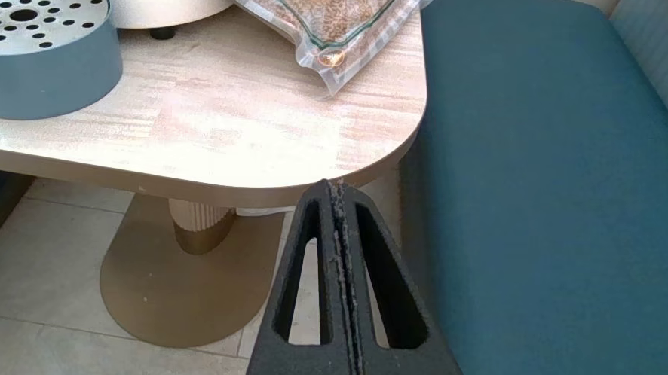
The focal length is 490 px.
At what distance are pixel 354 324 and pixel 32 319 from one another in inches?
41.39

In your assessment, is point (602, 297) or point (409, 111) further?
point (602, 297)

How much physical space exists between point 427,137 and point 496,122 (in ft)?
0.422

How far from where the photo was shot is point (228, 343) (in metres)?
0.927

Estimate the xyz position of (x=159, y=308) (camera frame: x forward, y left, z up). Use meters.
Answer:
(0.953, 0.360, -0.249)

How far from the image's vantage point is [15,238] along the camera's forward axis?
102.4 cm

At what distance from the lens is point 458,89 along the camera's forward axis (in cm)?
95.1

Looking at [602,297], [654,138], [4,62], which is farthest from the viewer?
[654,138]

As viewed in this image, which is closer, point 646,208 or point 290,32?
point 290,32

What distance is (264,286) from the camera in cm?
103.2

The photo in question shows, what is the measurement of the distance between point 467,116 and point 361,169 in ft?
2.070

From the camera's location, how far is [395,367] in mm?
75

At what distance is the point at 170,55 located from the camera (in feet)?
1.230

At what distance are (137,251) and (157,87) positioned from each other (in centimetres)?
79.1

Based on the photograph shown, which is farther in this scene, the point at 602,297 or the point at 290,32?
the point at 602,297

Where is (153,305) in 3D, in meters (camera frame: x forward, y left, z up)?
(0.957, 0.374, -0.244)

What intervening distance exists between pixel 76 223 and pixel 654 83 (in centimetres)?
130.6

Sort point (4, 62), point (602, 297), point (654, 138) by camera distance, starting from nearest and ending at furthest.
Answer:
point (4, 62) < point (602, 297) < point (654, 138)

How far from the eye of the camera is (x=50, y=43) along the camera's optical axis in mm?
287

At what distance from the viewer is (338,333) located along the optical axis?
8.1 centimetres

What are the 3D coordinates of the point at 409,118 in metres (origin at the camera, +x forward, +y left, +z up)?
(0.360, -0.054, 0.050)

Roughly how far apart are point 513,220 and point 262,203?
21.00 inches

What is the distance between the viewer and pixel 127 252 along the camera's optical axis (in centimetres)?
103.4
